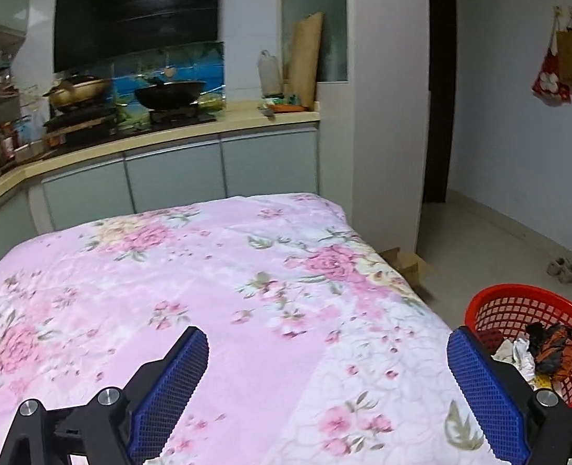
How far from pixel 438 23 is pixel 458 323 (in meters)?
1.990

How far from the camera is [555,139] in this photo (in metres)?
1.345

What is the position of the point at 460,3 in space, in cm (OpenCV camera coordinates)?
(120.2, -171.3, 165.2)

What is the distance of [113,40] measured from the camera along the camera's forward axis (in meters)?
1.160

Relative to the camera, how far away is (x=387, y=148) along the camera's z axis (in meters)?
1.040

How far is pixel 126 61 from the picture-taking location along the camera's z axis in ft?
4.296

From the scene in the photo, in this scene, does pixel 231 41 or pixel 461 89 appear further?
pixel 461 89

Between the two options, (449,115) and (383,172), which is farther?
(449,115)

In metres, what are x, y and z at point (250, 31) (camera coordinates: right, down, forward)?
(-0.216, -1.052, 1.443)

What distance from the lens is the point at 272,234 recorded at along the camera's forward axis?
18.27 inches

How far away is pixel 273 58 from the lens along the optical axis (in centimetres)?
144.8

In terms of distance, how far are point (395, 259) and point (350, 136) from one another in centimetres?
53.4

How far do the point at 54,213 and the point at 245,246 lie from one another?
3.328 feet

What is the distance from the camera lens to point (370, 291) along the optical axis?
1.055 ft

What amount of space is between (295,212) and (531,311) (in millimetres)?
396

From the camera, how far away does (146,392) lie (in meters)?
0.072

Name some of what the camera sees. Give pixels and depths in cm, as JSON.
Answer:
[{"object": "wok", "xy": [170, 93], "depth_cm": 113.3}, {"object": "worktop", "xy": [274, 316], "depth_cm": 30.7}, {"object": "black range hood", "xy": [138, 9], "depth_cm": 112.6}, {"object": "kitchen counter", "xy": [180, 134], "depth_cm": 106.4}]

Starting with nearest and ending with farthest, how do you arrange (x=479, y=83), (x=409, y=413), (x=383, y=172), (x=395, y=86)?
(x=409, y=413), (x=395, y=86), (x=383, y=172), (x=479, y=83)
